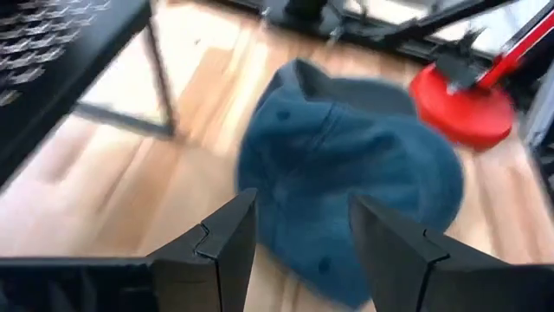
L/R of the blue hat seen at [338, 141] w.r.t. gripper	Right.
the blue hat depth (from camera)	9.4 in.
